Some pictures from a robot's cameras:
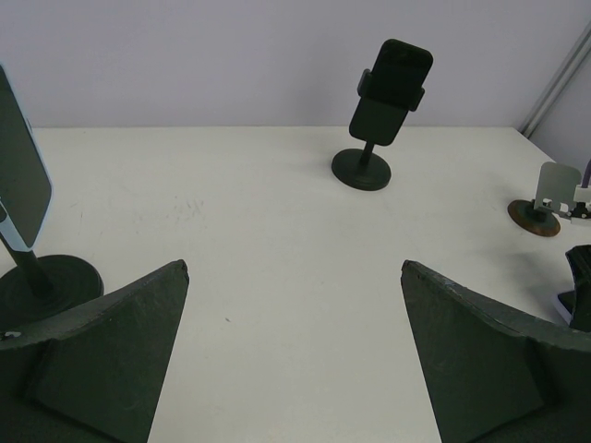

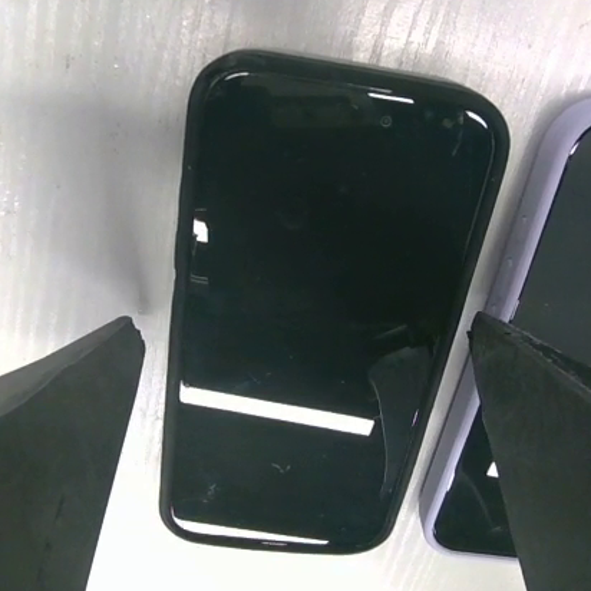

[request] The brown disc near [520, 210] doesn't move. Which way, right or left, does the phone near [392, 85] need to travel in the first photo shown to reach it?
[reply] Right.
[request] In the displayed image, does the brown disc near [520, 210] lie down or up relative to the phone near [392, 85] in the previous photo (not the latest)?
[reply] Down.
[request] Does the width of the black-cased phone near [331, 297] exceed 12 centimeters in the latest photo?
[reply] No.
